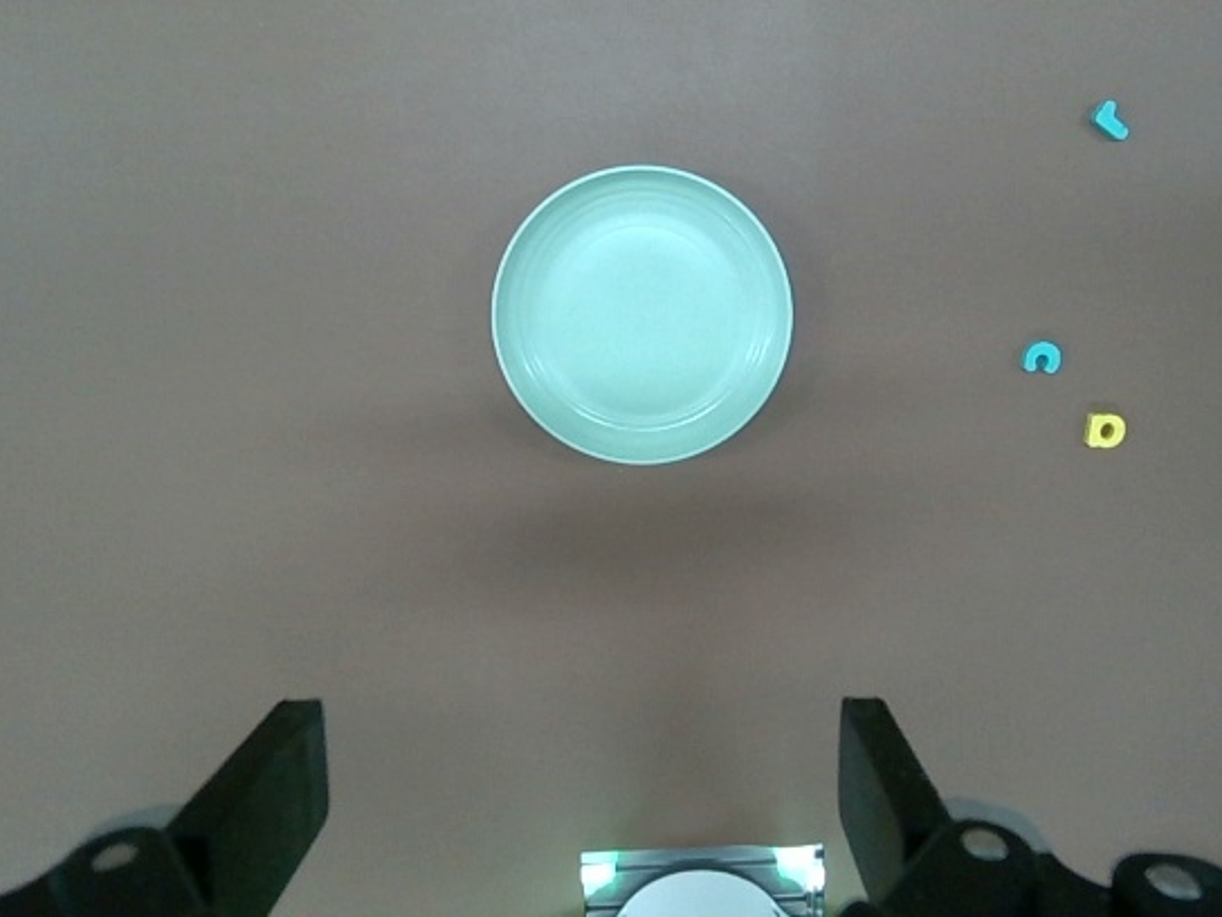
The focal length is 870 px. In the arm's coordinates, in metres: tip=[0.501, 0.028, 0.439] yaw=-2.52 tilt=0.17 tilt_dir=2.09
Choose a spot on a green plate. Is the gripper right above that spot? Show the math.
Green plate: at (641, 288)
Spot straight below the gripper: (635, 316)
Gap right in the picture ≈ 0.004 m
Gap up in the picture ≈ 0.019 m
Picture right, in the arm's axes = (cos(yaw), sin(yaw)) = (cos(-2.52), sin(-2.52)) = (-0.813, -0.582)
Picture up, in the arm's axes = (-sin(yaw), cos(yaw)) = (0.582, -0.813)
Move = gap right · picture right + gap up · picture up = 0.004 · (-0.813, -0.582) + 0.019 · (0.582, -0.813) = (0.008, -0.018) m
Goal = tip + move = (0.501, 0.028) + (0.008, -0.018) = (0.509, 0.010) m
Length of the move = √(0.008² + (-0.018)²) = 0.01970 m
Lined up (within 0.02 m)? 0.01970 < 0.02, so yes
